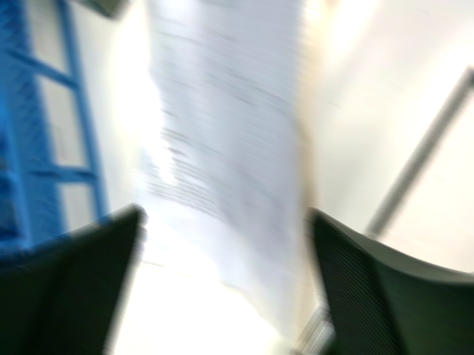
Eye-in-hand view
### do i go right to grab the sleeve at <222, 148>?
nope

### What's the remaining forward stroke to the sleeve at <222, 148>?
16.0 cm

